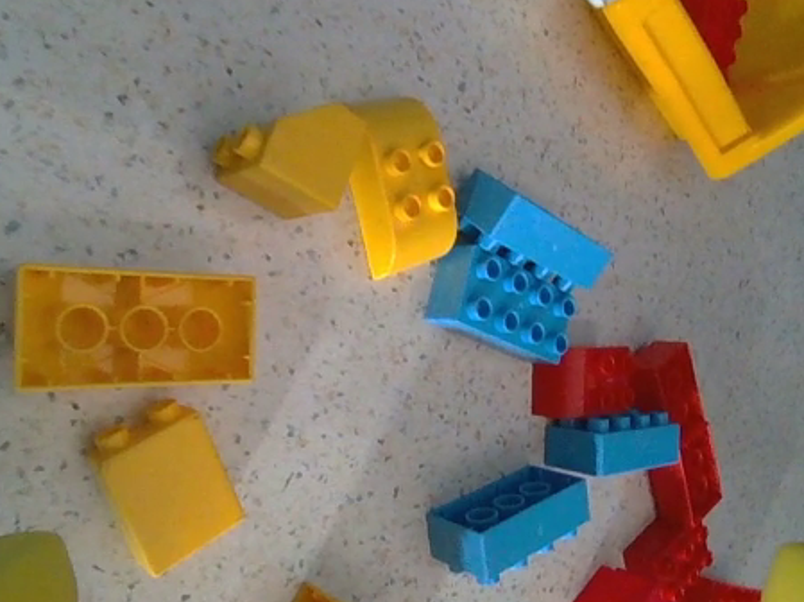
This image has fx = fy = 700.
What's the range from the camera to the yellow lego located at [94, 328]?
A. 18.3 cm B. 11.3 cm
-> A
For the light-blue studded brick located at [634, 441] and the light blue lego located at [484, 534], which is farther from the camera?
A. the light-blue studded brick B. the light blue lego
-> A
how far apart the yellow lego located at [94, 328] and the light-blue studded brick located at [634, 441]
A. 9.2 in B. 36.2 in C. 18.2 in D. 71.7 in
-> A
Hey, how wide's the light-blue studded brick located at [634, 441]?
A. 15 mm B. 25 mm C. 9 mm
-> B
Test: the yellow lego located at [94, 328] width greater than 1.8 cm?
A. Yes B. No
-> A
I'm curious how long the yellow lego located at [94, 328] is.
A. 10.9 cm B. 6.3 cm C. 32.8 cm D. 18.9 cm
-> B
